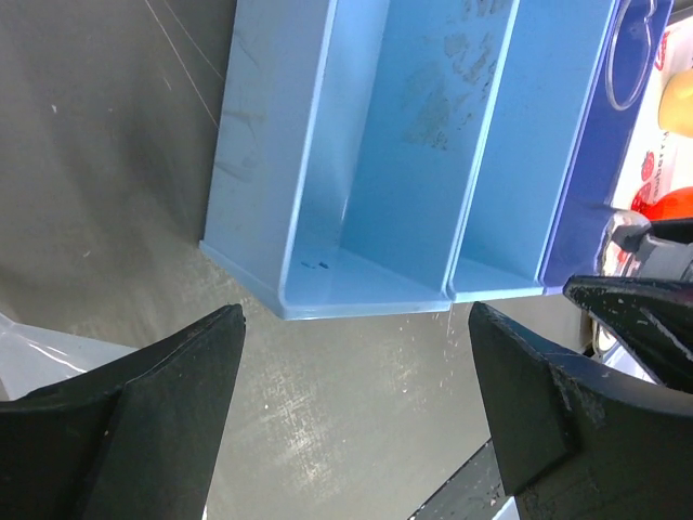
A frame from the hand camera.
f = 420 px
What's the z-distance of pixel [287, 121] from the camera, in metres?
about 0.124 metres

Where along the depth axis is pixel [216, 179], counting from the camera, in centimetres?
about 16.7 centimetres

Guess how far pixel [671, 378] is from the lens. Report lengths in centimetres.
about 18.4 centimetres

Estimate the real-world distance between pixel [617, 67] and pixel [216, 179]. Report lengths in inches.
about 7.8 inches

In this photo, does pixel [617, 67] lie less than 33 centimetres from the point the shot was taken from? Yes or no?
yes

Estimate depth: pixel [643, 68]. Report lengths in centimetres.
about 20.9 centimetres

